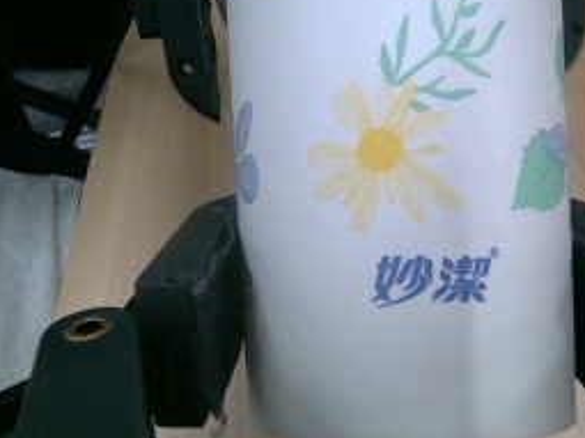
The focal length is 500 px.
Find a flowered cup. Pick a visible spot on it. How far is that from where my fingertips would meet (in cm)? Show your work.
Where the fingertips would meet: pixel (391, 233), depth: about 11.2 cm
Flowered cup: pixel (395, 26), depth: about 7.0 cm
Forward = object depth - fingertip depth = 7.0 - 11.2 = -4.2 cm
Right of the fingertips: about -0.3 cm
Down from the fingertips: about -3.1 cm
Distance = sqrt(forward^2 + right^2 + down^2) = sqrt((-4.2)^2 + (-0.3)^2 + (-3.1)^2) = 5.2 cm
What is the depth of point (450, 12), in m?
0.070
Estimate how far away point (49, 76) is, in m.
1.305
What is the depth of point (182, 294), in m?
0.066
